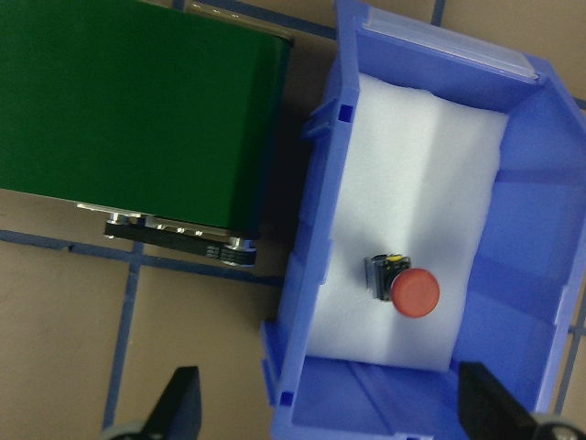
Would the red-capped button @ (414, 288) remain out ahead of the end effector after it moves 100 mm forward? Return a boolean.
true

Sideways move to line up with the red-capped button @ (414, 288), please. Answer in mm. Tell me briefly.
Should be 77 mm to the right.

